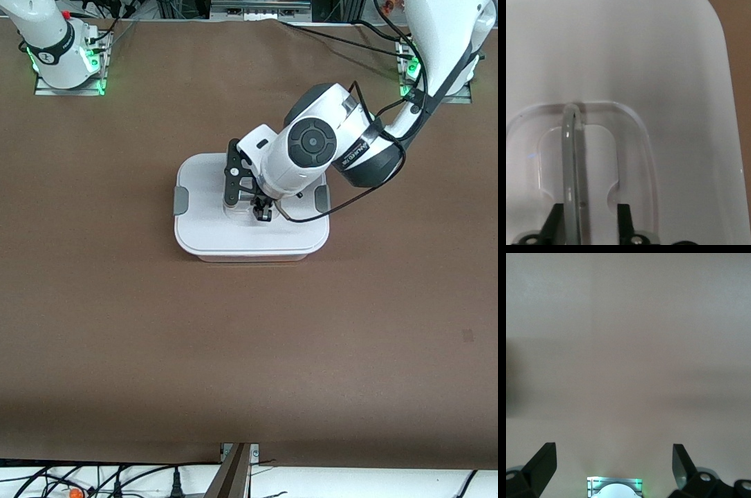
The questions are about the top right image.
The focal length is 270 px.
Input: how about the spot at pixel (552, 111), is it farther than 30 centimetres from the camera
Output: no
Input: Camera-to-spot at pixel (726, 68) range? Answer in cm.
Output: 22.8 centimetres
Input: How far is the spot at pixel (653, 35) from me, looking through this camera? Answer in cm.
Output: 22.2 centimetres
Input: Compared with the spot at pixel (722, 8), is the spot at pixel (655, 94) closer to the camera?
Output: yes
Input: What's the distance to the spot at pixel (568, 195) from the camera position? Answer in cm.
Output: 15.6 centimetres
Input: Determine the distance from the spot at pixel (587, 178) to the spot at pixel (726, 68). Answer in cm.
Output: 14.4 centimetres
